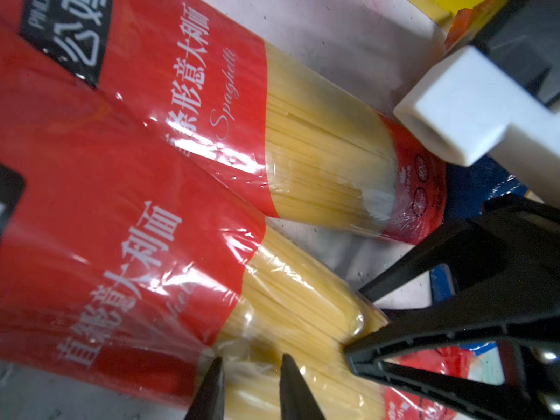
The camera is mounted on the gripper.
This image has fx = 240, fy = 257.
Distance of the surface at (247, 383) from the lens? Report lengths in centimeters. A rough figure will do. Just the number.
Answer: 8
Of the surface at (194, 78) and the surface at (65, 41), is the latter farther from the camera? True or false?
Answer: False.
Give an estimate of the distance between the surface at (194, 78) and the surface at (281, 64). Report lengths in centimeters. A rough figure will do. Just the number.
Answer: 5
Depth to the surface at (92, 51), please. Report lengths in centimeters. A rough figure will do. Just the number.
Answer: 7
